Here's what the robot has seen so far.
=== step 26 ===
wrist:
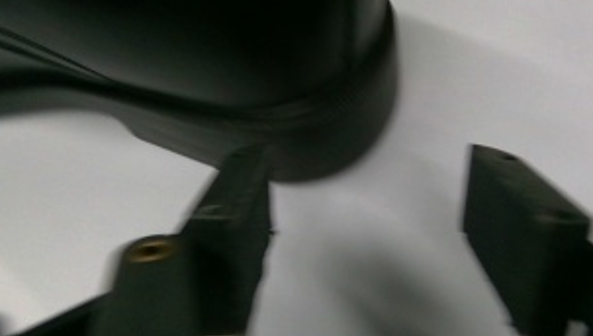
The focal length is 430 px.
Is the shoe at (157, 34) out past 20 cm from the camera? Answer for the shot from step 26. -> nope
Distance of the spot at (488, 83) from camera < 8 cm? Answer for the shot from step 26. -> nope
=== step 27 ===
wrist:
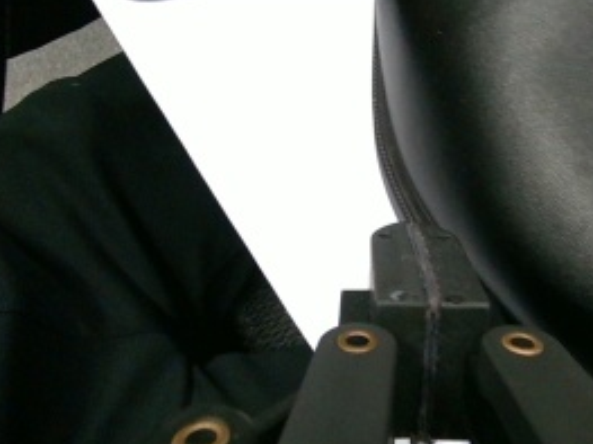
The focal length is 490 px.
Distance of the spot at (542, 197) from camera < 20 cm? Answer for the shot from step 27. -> yep
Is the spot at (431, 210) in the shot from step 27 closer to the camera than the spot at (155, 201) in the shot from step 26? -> yep
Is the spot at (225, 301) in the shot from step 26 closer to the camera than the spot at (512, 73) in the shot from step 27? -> yep
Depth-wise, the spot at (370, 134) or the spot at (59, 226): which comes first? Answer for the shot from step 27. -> the spot at (370, 134)
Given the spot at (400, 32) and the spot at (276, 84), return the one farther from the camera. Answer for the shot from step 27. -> the spot at (276, 84)
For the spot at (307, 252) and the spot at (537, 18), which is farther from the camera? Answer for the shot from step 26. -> the spot at (537, 18)
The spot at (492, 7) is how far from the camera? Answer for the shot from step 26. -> 17.4 cm
